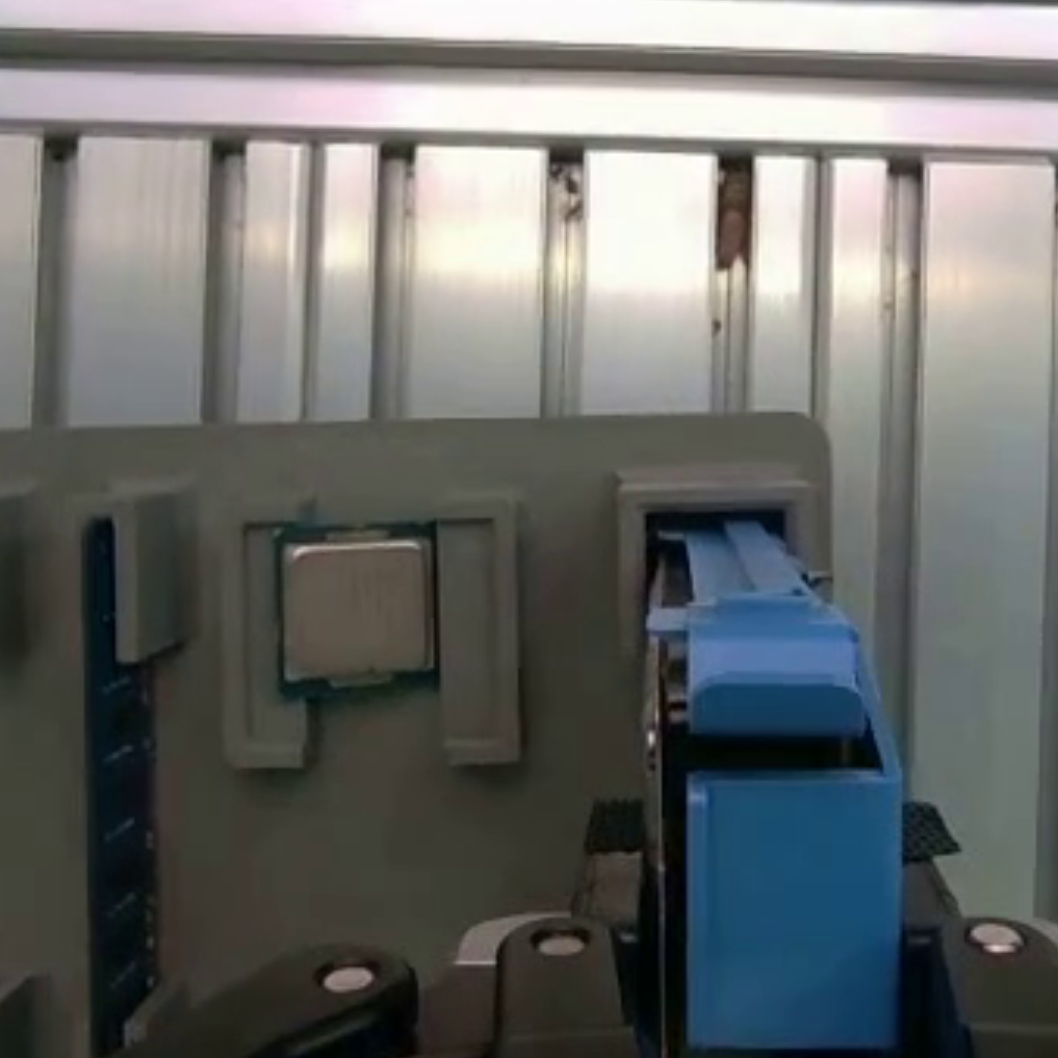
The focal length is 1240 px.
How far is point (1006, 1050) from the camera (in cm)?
9.4
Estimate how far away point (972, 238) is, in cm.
29.4
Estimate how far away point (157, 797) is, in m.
0.279
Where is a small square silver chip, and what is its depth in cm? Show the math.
Position in the image: (354, 588)
Edges: (357, 535), (357, 685)
Apparent size = 685 - 535 = 150 px
Physical size ≈ 3.3 cm
Depth = focal length * physical size / apparent size = 1240 * 3.3 / 150 = 27.3 cm
